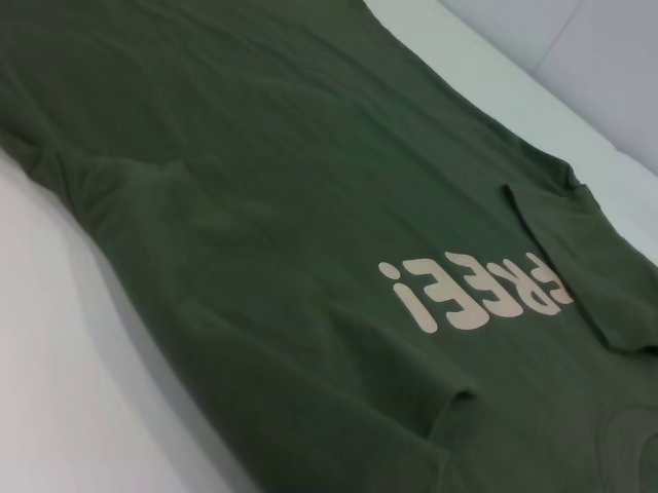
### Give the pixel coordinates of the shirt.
(258,205)

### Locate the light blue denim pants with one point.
No light blue denim pants in view.

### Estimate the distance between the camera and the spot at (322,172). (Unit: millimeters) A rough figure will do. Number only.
396

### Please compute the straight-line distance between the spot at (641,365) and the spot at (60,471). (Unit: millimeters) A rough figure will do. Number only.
351

